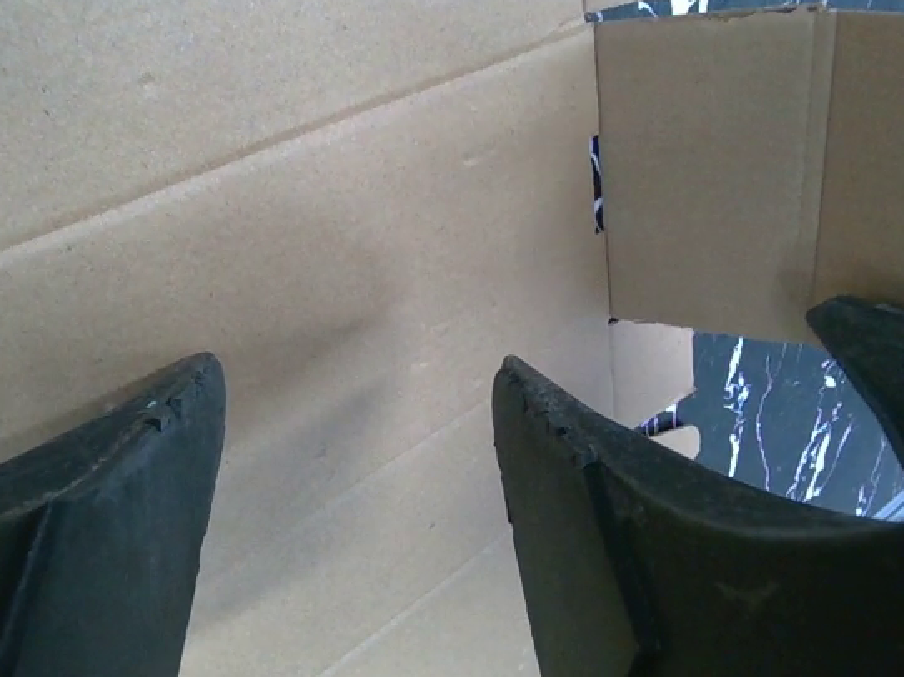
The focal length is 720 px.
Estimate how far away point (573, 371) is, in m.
0.223
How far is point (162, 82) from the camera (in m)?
0.129
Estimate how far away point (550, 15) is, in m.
0.177
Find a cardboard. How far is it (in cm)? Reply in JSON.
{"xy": [856, 165], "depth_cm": 16.0}
